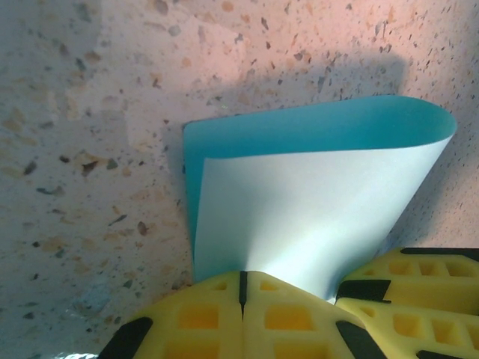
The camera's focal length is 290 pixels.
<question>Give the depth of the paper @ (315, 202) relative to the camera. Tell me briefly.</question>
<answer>The paper @ (315, 202) sits 3.6 inches from the camera.</answer>
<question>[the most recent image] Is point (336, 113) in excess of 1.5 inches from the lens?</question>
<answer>yes</answer>
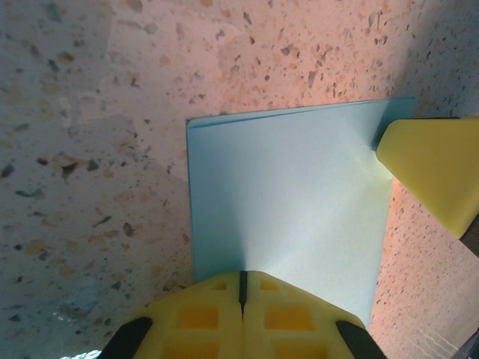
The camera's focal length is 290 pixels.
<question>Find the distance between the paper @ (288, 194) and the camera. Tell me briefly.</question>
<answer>Looking through the camera, the paper @ (288, 194) is about 3.6 inches away.</answer>
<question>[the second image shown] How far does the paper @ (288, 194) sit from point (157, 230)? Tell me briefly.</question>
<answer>The segment joining point (157, 230) and the paper @ (288, 194) has a length of 1.7 inches.</answer>
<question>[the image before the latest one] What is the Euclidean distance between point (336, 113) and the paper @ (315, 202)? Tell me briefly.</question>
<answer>A string stretched from point (336, 113) to the paper @ (315, 202) would measure 1.1 inches.</answer>
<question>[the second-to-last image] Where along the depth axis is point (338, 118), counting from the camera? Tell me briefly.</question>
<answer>The estimated depth of point (338, 118) from the camera is 3.4 inches.</answer>
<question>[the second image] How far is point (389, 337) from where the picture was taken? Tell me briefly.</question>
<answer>The range from the camera to point (389, 337) is 8.6 inches.</answer>
